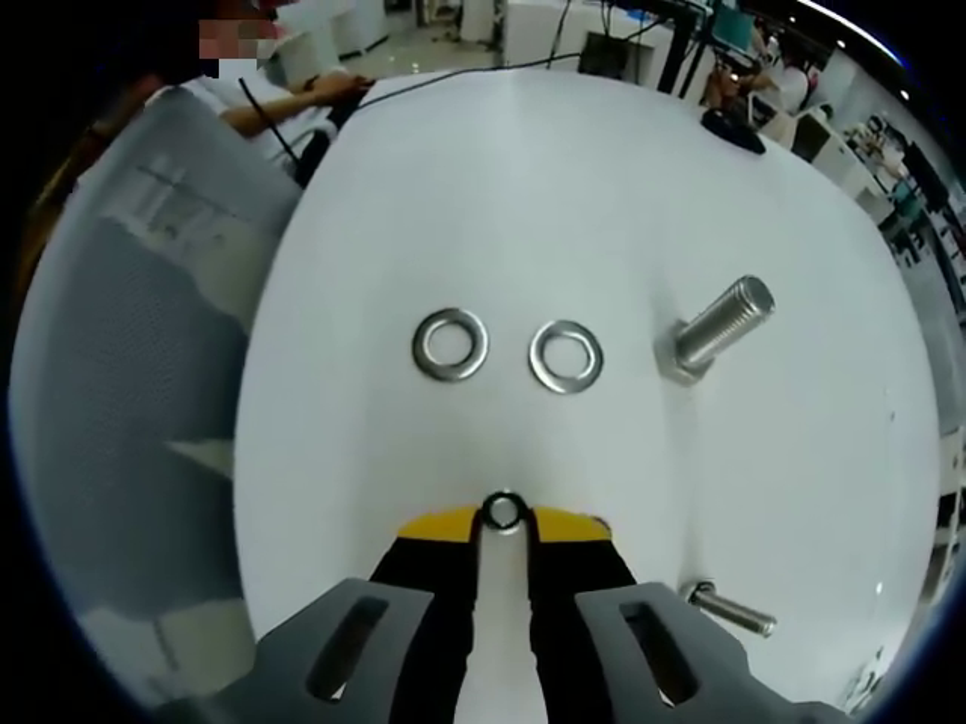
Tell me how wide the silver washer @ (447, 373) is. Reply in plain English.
The true width of the silver washer @ (447, 373) is 3.6 cm.
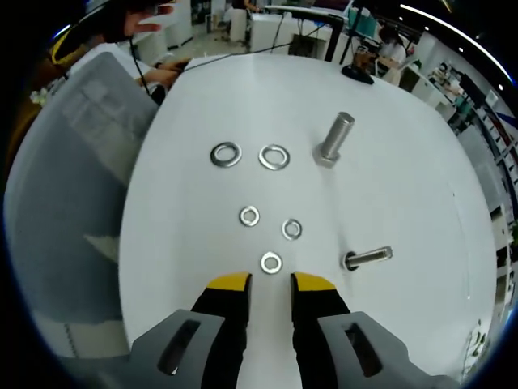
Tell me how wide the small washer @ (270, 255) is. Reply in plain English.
The true width of the small washer @ (270, 255) is 1.9 cm.
